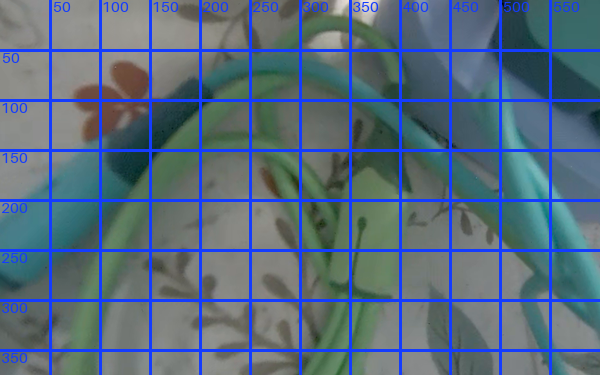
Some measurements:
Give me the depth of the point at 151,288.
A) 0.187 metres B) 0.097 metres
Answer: B)
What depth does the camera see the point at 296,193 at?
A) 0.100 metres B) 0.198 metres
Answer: A)
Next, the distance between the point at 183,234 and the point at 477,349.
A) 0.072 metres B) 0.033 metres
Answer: A)
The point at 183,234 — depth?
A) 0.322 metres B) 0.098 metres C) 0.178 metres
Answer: B)
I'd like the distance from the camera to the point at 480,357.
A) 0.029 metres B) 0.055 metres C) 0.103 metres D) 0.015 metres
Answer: C)
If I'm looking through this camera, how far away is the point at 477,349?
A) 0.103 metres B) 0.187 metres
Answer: A)
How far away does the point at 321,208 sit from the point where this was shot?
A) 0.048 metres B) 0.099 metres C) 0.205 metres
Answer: B)
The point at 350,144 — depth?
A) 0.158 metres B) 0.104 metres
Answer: B)
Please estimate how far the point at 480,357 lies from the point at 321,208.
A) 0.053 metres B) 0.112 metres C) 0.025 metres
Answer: A)
